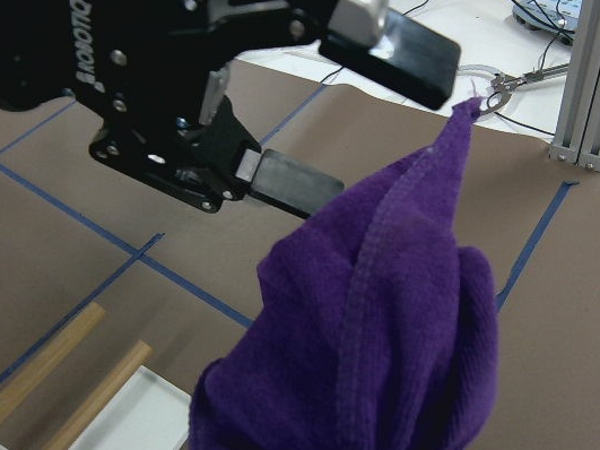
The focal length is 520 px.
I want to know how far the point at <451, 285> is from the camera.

15.9 cm

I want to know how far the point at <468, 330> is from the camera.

15.9 cm

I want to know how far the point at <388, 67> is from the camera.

14.6 cm

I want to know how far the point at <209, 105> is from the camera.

17.8 cm

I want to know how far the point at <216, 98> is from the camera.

17.6 cm

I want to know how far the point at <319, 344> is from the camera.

16.1 cm

